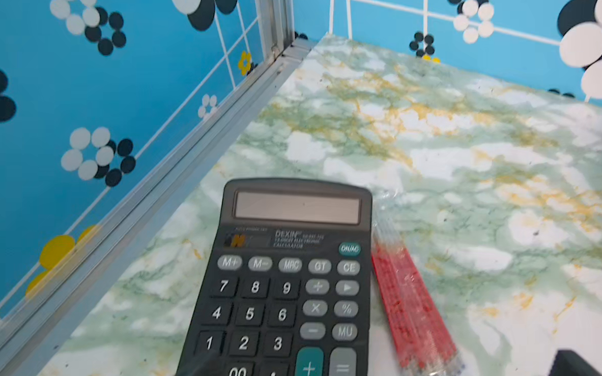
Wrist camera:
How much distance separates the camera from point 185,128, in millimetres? That's 441 millimetres.
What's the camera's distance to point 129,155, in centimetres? 38.4 centimetres from the camera.
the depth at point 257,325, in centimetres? Roughly 24.8 centimetres from the viewpoint.
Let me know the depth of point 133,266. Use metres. Looks like 0.306 metres.
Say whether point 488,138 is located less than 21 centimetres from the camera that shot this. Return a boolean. false
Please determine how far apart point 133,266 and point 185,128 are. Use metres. Roughly 0.183 metres in a straight line.
